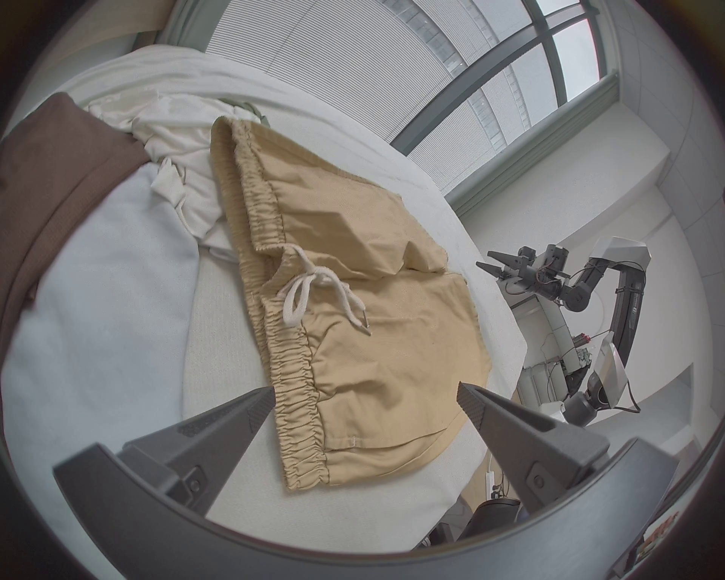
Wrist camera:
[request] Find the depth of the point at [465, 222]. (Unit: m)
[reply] approx. 1.912 m
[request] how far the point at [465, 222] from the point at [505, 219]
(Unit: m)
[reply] approx. 0.427 m
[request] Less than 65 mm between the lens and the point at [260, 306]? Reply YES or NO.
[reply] NO
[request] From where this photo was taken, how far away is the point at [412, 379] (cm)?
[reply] approx. 21.9 cm
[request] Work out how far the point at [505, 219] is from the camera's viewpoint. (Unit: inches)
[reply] approx. 63.9 in
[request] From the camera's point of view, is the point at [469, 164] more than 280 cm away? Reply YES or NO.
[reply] NO
